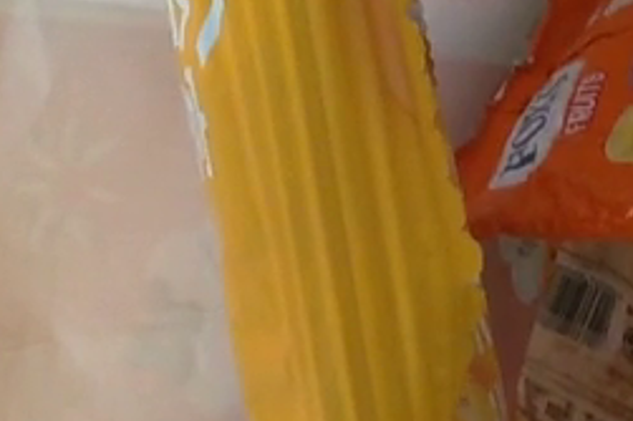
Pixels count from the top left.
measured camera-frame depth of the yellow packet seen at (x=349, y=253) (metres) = 0.068
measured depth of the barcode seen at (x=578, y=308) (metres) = 0.228
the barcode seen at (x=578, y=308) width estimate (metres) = 0.016
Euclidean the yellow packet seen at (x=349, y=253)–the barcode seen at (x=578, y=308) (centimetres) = 16.7
